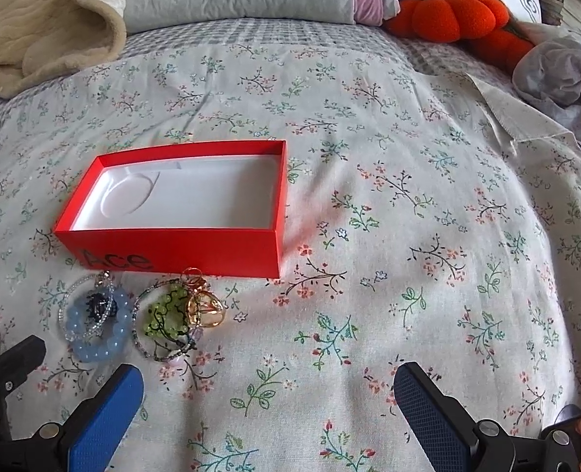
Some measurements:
I need the actual distance from the point at column 98, row 97 to the point at column 448, row 289, not the on-screen one. Roughly is fine. Write numbers in words.
=> Fifty-nine centimetres.
Compute the depth of the point at column 418, row 291 in camera coordinates. Roughly is fine. Write numbers in words.
=> Twenty-one centimetres.
depth from camera for the point at column 98, row 97
Roughly is fine. Write numbers in words.
=> Forty-two centimetres.
How far from the camera would you say the point at column 383, row 232 is? Roughly is fine. Write numbers in words.
=> Twenty-five centimetres.
From this vantage point, how far off is the point at column 344, row 252? Roughly is fine. Write numbers in words.
=> Twenty-four centimetres.
Estimate the camera's range to the point at column 307, row 183. Roughly is fine. Write numbers in words.
=> Twenty-eight centimetres.
